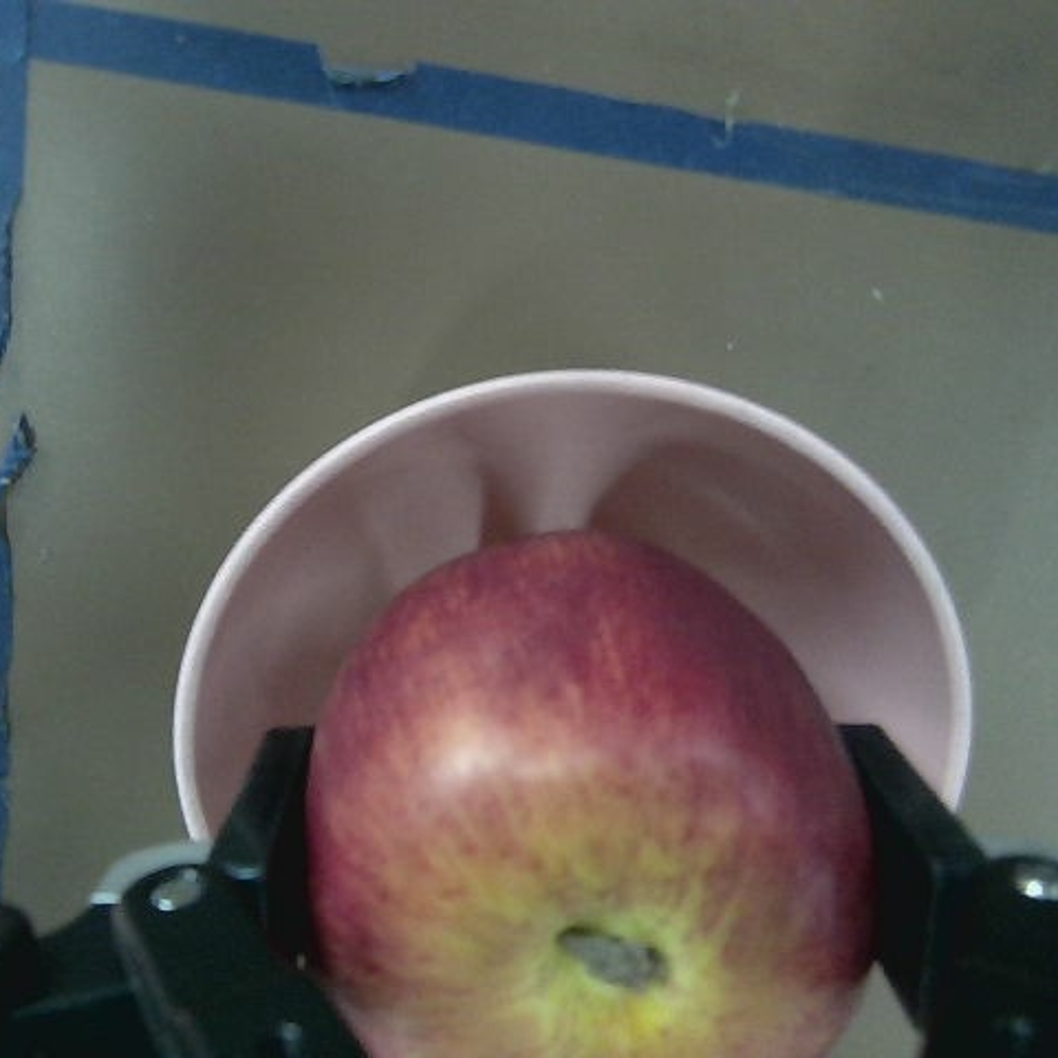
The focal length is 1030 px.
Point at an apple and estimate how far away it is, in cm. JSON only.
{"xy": [589, 832], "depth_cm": 10.8}
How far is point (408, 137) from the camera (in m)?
0.179
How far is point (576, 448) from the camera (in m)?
0.185
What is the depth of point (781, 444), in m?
0.161
